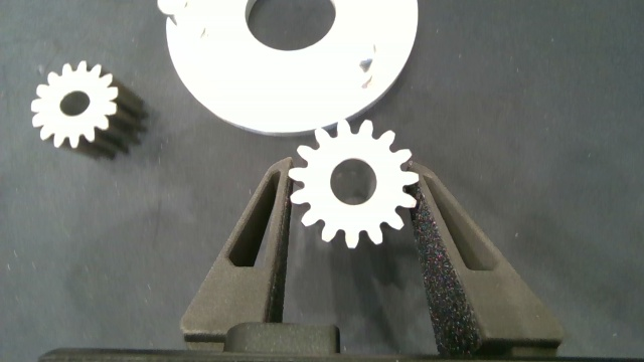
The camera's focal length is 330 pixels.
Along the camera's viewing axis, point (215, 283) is 7.1 cm out.
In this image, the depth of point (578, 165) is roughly 16.2 cm.
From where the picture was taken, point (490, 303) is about 6.8 cm away.
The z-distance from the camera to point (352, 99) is 16.4 cm.
